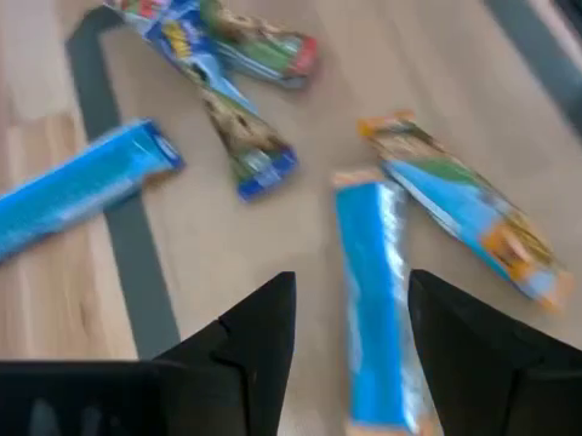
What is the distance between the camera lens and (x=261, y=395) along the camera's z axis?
0.069 m

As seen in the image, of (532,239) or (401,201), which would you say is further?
(401,201)

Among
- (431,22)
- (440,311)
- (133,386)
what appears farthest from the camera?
(431,22)

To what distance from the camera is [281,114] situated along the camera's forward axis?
0.245m

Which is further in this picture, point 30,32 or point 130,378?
point 30,32

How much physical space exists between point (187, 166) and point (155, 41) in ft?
0.257

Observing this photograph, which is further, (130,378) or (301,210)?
(301,210)

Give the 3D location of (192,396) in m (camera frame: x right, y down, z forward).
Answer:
(-0.010, 0.018, 0.041)

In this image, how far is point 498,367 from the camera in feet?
0.197

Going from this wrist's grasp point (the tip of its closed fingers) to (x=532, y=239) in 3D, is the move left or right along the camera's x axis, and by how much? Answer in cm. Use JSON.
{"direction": "right", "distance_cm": 9.9}

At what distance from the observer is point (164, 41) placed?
24.1cm

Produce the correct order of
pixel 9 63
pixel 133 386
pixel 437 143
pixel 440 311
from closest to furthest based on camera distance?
pixel 133 386, pixel 440 311, pixel 437 143, pixel 9 63

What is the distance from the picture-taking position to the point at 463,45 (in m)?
0.241

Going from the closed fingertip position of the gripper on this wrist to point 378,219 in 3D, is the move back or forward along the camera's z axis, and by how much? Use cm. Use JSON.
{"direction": "forward", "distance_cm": 8.9}

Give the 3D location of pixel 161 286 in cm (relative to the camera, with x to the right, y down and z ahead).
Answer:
(-7.2, 3.9, 22.6)

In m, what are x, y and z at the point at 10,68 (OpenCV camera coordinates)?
(-0.196, -0.105, 0.288)

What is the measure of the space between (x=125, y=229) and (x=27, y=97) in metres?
0.127

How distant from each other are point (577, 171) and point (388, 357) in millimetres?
152

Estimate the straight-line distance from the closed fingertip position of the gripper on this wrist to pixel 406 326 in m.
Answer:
0.086

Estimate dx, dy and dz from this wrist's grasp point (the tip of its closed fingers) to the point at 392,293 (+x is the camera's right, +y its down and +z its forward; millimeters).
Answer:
(30, 16, 75)

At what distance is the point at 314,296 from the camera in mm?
211

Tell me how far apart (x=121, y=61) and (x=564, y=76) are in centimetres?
28.6

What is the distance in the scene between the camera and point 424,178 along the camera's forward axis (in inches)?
7.75

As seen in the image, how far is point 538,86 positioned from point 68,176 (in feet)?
0.914

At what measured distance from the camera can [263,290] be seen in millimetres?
92

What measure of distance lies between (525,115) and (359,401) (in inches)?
7.34

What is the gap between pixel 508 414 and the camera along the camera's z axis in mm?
58
